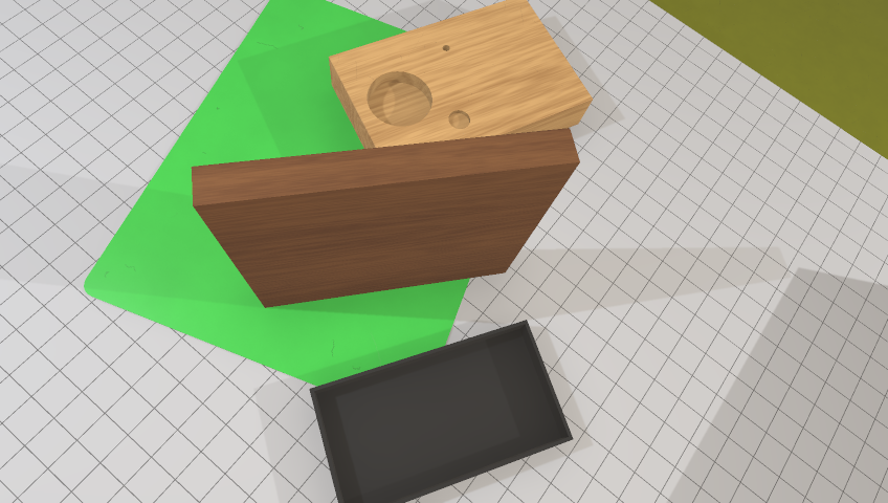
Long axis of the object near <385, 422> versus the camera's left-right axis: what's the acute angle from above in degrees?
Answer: 19
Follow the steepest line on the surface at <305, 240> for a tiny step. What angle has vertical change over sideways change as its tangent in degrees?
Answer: 90
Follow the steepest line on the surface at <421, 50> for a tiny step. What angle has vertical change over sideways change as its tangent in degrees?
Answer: 0
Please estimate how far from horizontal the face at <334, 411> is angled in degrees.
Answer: 0
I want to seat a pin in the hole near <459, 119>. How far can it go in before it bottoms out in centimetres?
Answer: 0.4
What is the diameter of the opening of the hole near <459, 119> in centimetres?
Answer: 1.7
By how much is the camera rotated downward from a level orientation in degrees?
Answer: 68
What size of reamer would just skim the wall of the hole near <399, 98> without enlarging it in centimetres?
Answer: 5.1
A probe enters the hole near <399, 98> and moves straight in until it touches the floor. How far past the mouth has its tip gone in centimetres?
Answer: 1.4
